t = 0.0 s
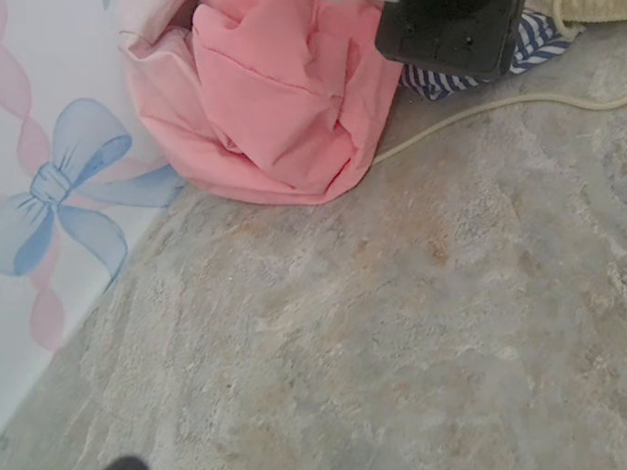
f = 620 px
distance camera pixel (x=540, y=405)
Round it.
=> Around 31 cm.
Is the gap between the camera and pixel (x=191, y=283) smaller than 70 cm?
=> yes
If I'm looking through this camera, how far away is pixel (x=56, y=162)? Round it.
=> 56 cm, roughly.
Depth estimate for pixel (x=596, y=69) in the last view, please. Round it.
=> Maybe 38 cm.
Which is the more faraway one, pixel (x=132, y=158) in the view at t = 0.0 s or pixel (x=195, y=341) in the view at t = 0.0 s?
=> Pixel (x=132, y=158) in the view at t = 0.0 s is the farther one.
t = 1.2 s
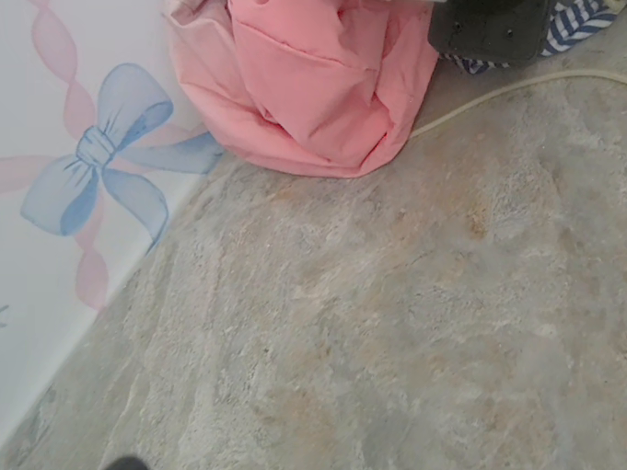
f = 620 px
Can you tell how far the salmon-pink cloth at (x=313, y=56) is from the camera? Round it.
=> Close to 37 cm.
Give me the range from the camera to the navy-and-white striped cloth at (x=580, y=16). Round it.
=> Looks like 39 cm.
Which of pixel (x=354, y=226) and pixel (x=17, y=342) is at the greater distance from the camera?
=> Farther: pixel (x=17, y=342)
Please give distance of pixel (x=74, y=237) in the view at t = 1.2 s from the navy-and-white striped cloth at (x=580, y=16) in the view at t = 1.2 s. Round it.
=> It's about 44 cm.
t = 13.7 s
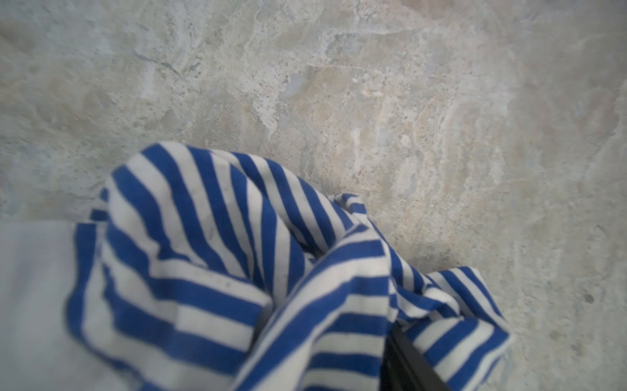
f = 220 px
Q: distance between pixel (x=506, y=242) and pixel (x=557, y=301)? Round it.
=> Looks like 4 cm.
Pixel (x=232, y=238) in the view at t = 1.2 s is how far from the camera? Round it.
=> Roughly 52 cm.
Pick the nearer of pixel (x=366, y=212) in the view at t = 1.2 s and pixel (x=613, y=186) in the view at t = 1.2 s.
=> Pixel (x=613, y=186) in the view at t = 1.2 s is closer to the camera.
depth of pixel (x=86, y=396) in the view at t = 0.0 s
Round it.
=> Estimated at 52 cm.
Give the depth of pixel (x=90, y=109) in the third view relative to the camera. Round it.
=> Estimated at 12 cm.
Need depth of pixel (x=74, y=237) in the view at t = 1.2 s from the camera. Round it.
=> 57 cm.
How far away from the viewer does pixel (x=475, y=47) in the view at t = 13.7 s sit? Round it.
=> Around 14 cm.
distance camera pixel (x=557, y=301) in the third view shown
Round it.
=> About 12 cm.
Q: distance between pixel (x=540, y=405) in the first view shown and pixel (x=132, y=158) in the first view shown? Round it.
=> I get 42 cm.
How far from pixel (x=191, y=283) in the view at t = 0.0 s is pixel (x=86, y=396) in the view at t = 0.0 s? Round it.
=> My estimate is 10 cm.
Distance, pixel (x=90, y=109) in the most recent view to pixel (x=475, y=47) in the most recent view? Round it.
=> Straight line: 23 cm.
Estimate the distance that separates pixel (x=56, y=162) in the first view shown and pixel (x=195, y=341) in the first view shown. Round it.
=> Close to 19 cm.
